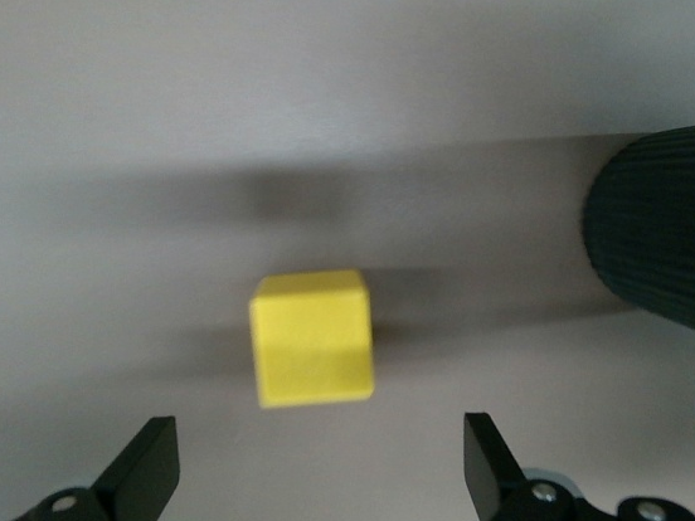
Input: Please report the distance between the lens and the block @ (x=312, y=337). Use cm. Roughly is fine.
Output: 21 centimetres
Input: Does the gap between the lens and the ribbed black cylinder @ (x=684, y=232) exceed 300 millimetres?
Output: no
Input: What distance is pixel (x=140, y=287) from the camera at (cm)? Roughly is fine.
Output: 25 centimetres
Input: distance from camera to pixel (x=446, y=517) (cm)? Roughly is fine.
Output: 29 centimetres
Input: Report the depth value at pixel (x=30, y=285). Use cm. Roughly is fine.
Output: 25 centimetres
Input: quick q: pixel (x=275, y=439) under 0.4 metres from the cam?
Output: yes
